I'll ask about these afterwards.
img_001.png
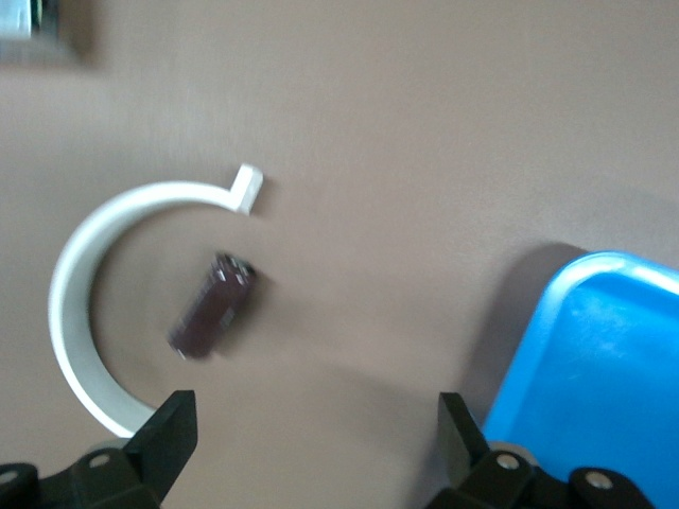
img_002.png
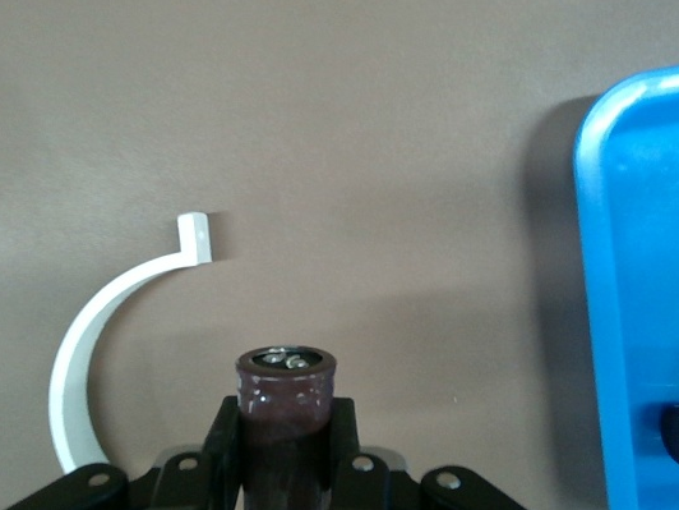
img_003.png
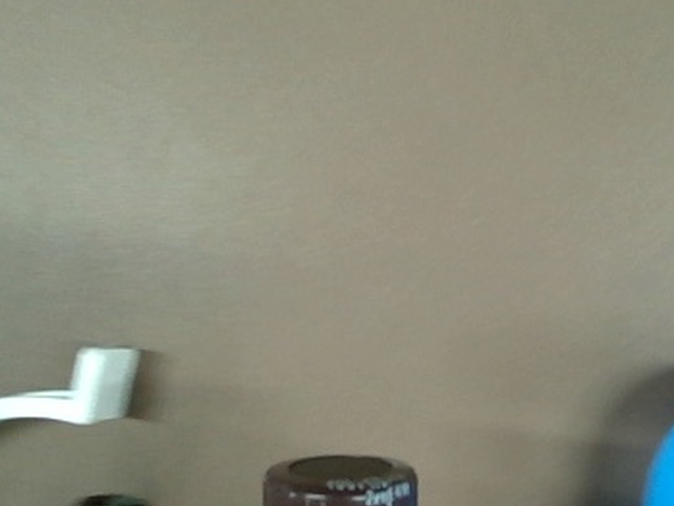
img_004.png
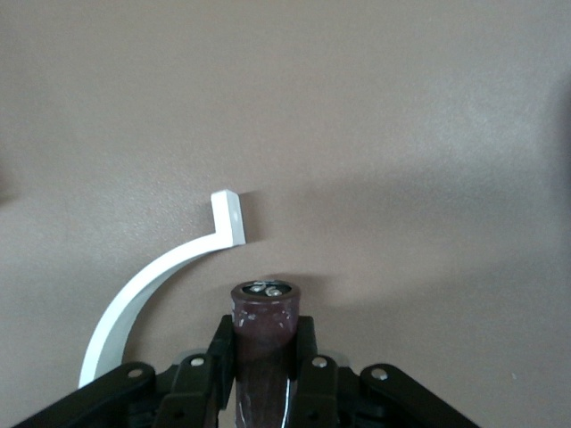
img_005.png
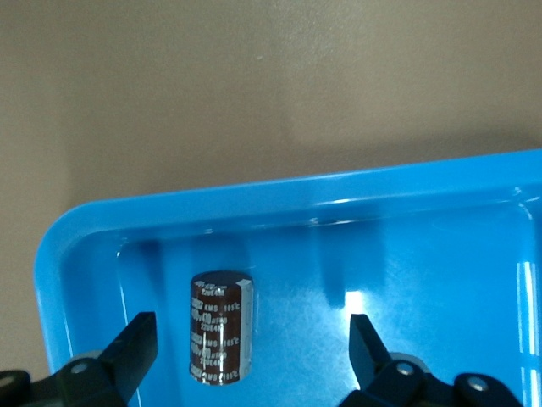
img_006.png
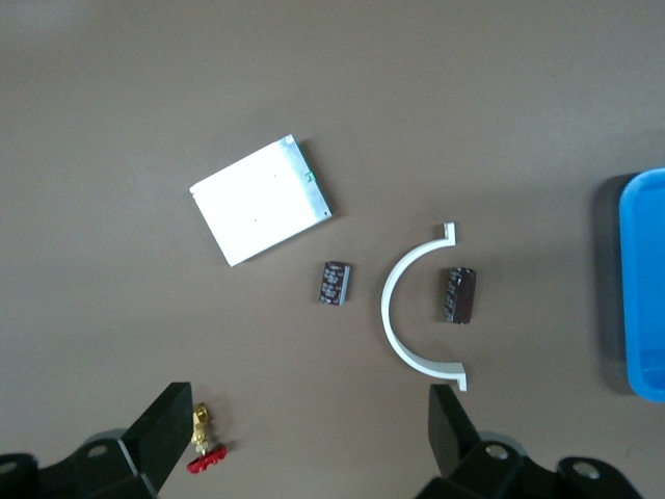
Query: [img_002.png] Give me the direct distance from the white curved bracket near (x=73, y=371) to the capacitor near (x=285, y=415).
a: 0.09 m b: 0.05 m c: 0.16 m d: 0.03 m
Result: c
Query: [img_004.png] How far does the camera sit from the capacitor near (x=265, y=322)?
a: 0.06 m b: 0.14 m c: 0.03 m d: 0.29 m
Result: b
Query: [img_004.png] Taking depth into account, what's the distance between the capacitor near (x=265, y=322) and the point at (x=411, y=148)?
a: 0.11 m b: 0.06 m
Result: a
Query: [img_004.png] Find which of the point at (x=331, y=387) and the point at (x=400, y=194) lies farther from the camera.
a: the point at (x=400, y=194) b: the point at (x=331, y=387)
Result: a
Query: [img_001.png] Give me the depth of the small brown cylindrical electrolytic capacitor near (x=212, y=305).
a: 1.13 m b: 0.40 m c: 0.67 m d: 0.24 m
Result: d
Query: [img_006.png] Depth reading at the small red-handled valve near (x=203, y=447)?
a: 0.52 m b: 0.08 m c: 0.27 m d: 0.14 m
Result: a
